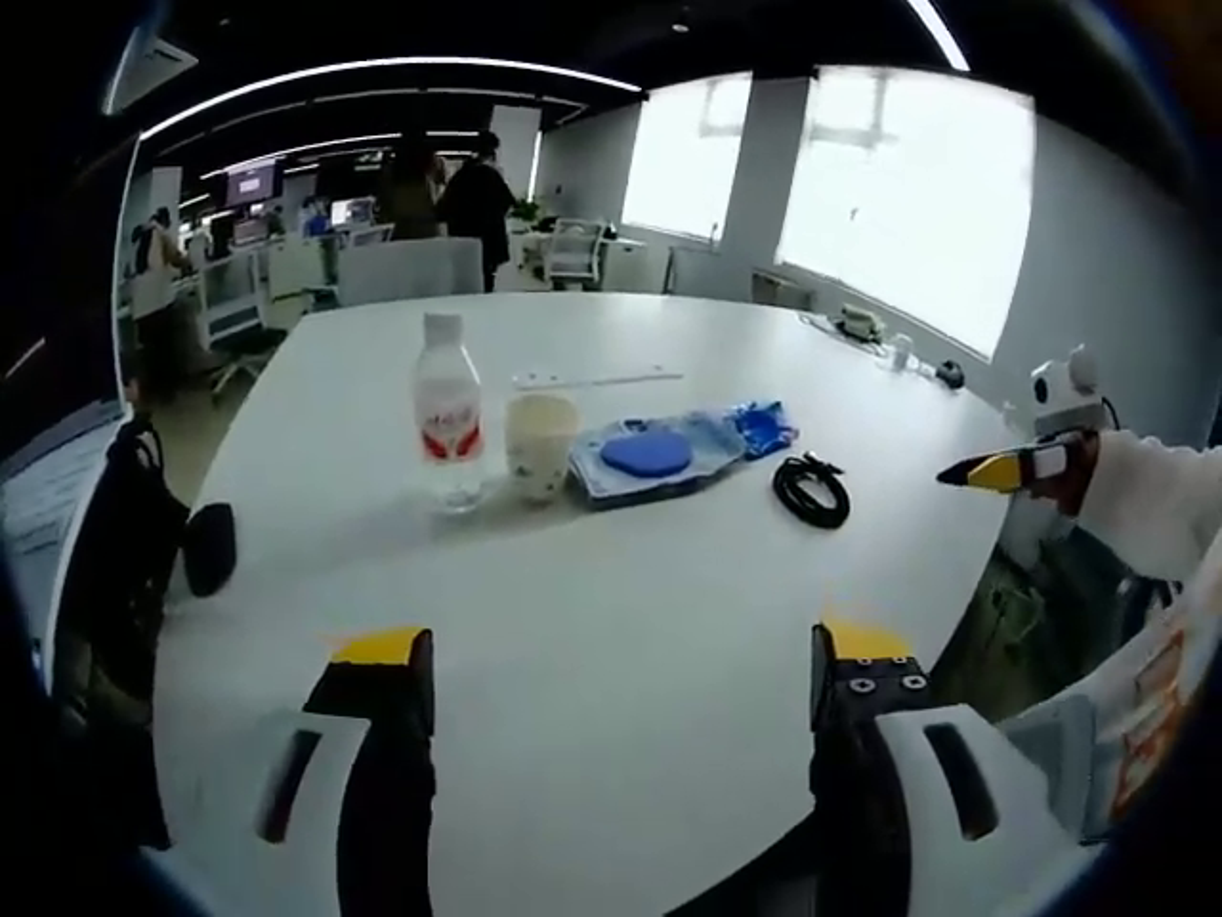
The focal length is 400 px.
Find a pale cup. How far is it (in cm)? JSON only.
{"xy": [541, 446], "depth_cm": 33.3}
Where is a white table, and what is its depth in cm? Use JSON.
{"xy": [629, 591], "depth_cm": 30.3}
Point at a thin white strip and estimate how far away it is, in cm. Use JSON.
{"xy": [592, 379], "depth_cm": 62.5}
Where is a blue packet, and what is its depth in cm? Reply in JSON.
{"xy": [762, 426], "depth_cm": 55.3}
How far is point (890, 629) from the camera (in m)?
0.288
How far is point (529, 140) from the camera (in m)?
4.507
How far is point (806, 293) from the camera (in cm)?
238.4
